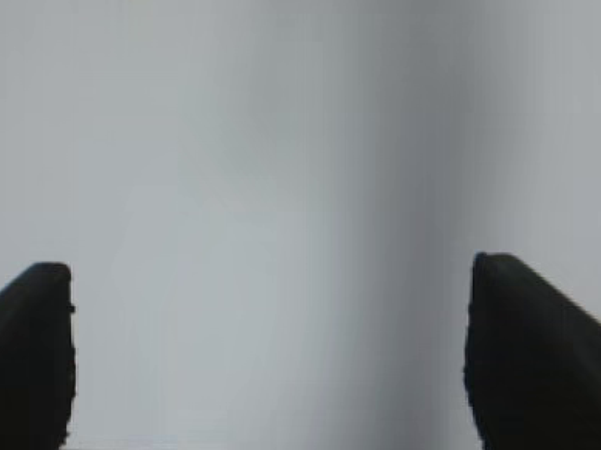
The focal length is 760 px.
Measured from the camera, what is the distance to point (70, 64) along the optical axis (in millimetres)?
386

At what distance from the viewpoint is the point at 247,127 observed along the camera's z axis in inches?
15.30

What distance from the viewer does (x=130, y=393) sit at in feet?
1.331

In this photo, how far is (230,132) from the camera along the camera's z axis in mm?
389

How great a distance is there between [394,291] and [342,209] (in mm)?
50

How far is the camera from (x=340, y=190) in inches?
15.42

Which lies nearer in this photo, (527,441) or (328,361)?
(527,441)

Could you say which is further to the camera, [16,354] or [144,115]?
[144,115]

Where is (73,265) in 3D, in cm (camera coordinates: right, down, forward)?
(-11.9, 2.1, 39.8)

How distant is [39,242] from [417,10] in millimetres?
230

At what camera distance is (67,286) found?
0.390 ft

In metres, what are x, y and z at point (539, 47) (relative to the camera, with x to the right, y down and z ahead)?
(0.121, -0.090, 0.382)

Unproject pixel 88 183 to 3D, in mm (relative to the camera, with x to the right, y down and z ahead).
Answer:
(-111, -22, 393)

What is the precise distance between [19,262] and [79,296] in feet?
0.119

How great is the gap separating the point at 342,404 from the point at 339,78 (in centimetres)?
16.9

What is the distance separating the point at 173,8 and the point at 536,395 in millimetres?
328

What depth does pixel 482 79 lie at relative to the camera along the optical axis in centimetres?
38.4

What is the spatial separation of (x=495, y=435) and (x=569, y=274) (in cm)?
30.3

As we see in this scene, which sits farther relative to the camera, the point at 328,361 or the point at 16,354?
the point at 328,361

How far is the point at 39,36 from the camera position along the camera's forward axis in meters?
0.385

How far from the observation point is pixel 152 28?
1.258ft
